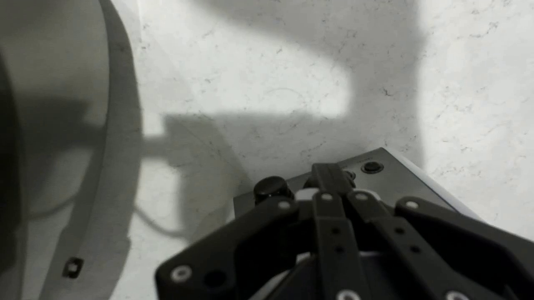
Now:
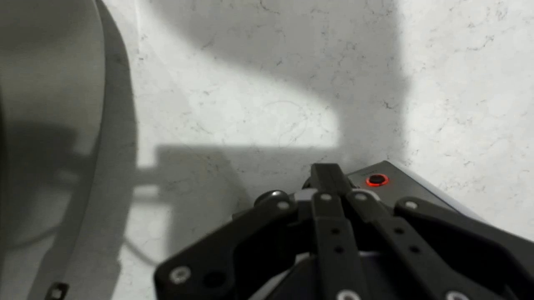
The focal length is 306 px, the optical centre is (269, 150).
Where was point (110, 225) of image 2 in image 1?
[119, 205]
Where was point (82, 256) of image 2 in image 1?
[94, 233]
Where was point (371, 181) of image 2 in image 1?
[366, 168]
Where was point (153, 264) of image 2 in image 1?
[160, 241]
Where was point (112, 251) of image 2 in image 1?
[122, 229]
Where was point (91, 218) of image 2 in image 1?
[101, 198]
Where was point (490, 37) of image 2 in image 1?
[494, 24]
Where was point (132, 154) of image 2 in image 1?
[137, 139]
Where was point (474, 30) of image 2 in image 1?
[478, 17]
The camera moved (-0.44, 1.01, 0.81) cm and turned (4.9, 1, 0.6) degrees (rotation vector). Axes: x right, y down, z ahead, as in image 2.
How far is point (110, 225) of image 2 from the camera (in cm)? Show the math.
In image 1: (119, 205)
Lens distortion: small
Corrected for the turn = (119, 205) rotated by (-4.9, -1, -0.6) degrees = (110, 235)
Shift in y = 235 - 225 = 10 px
Pixels from centre = 235 - 150 = 85 px
Depth = (focal length * move down - pixels from centre * move ahead) / shift = (306 * 1.01 - 85 * 0.81) / 10 = (309.06 - 68.85) / 10 = 240.21 / 10 = 24.0 cm
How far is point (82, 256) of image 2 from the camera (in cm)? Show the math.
In image 1: (94, 233)
Lens distortion: small
Corrected for the turn = (94, 233) rotated by (-4.9, -1, -0.6) degrees = (83, 265)
Shift in y = 265 - 256 = 9 px, too small to triangulate
Depth ≈ 24.9 cm
